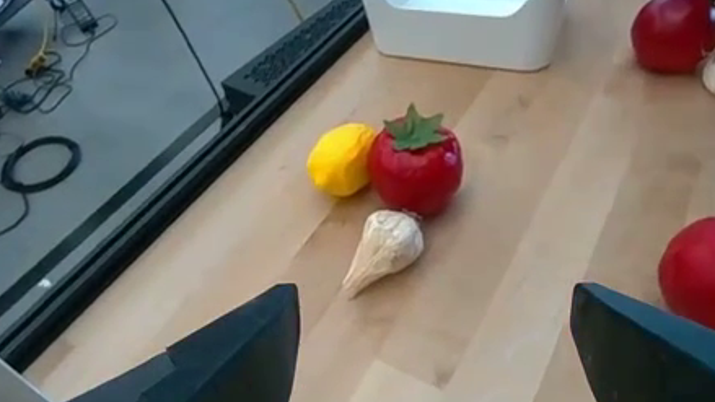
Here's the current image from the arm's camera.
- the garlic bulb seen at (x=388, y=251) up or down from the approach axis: down
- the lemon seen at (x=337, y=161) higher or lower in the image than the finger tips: higher
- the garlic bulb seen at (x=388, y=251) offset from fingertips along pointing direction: 216 millimeters
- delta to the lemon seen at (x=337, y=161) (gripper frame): 47 millimeters left, 34 millimeters down, 282 millimeters forward
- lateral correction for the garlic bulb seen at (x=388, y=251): left
